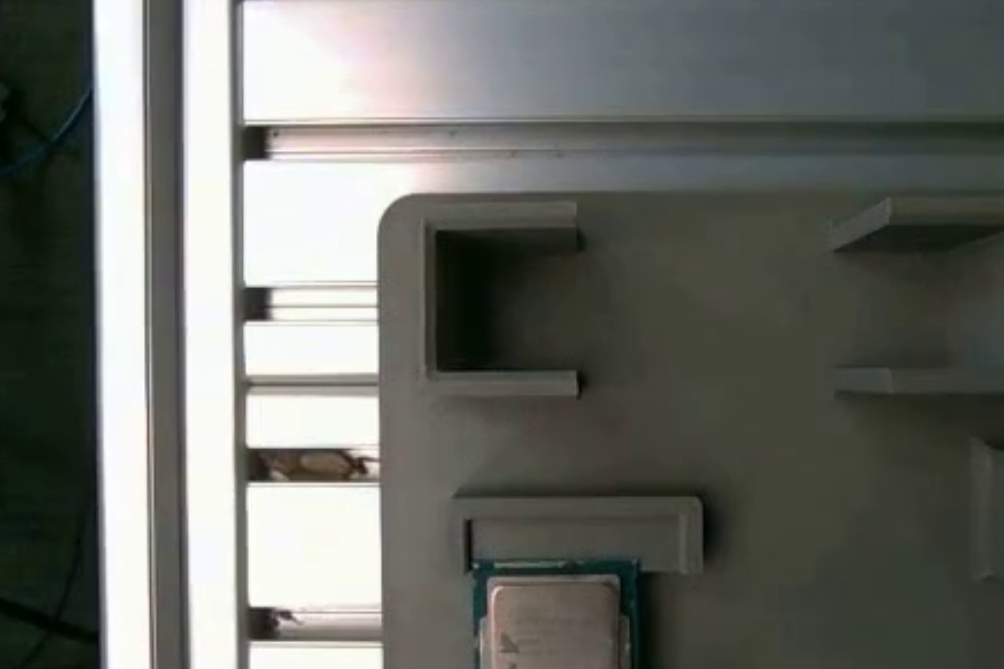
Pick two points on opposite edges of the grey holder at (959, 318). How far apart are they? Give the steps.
Physical span ≈ 3.8 cm
Edges: (943, 198), (943, 391)
Apparent span = 391 - 198 = 193 px
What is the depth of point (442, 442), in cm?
21.7
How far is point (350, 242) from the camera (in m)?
0.224
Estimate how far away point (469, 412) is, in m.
0.217
